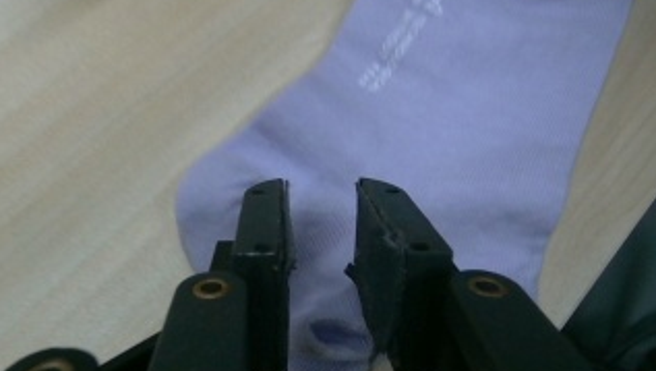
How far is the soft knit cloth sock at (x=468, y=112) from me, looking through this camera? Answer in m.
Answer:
0.148 m
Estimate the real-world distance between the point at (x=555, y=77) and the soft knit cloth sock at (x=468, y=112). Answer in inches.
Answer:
1.4 in
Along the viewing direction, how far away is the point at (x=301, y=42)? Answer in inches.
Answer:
6.0 in
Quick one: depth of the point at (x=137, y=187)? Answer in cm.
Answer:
12.8 cm
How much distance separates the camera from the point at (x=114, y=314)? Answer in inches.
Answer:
4.5 in
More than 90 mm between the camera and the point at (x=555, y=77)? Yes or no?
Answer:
yes
